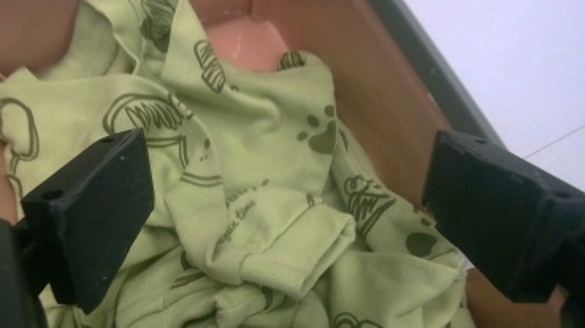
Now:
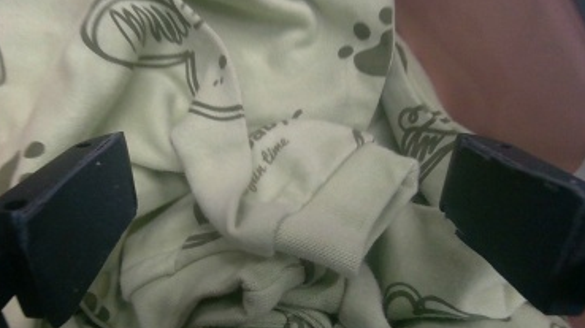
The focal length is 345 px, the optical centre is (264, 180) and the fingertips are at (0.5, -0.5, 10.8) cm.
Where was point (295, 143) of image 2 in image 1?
[261, 204]
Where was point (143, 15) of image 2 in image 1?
[149, 110]
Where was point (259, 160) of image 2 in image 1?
[233, 217]
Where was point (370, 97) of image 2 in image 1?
[321, 170]
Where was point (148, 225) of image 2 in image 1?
[142, 273]
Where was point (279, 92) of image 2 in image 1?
[251, 166]
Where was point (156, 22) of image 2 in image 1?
[158, 115]
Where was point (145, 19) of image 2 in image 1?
[150, 113]
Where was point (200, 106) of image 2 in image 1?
[189, 176]
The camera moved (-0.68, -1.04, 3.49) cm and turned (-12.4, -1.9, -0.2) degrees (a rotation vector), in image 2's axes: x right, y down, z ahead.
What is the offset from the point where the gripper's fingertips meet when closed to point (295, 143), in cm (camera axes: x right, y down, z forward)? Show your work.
In image 1: (261, 204)
Lens distortion: small
Without the rotation = (261, 204) rotated by (12.4, 1.9, 0.2) degrees = (273, 129)
Shift in x = 273 - 295 = -22 px
Pixels from centre = 273 - 264 = 9 px
Depth = (focal length * move right - pixels from centre * move ahead) / shift = (345 * (-0.68) - 9 * 3.49) / (-22) = (-234.6 - 31.41) / (-22) = -266.01 / (-22) = 12.1 cm
Right of the camera = (x - centre x) * depth / focal length = (295 - 264) * 12.1 / 345 = 1.1 cm
Down from the camera = (y - centre y) * depth / focal length = (143 - 180) * 12.1 / 345 = -1.3 cm
Offset = (right, down, depth) - fingertips = (1.1, -1.3, 12.1) - (0.5, -0.5, 10.8) = (0.6, -0.8, 1.3) cm
Between the fingers? no
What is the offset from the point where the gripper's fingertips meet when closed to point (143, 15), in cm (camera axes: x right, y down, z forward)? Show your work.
In image 1: (149, 110)
Lens distortion: small
Without the rotation = (149, 110) rotated by (12.4, 1.9, 0.2) degrees = (154, 28)
Shift in y = 28 - 15 = 13 px
Pixels from centre = 28 - 180 = -152 px
Depth = (focal length * move down - pixels from centre * move ahead) / shift = (345 * (-1.04) - (-152) * 3.49) / 13 = (-358.8 - (-530.48)) / 13 = 171.68 / 13 = 13.2 cm
Right of the camera = (x - centre x) * depth / focal length = (143 - 264) * 13.2 / 345 = -4.6 cm
Down from the camera = (y - centre y) * depth / focal length = (15 - 180) * 13.2 / 345 = -6.3 cm
Offset = (right, down, depth) - fingertips = (-4.6, -6.3, 13.2) - (0.5, -0.5, 10.8) = (-5.1, -5.8, 2.4) cm
Between the fingers? no
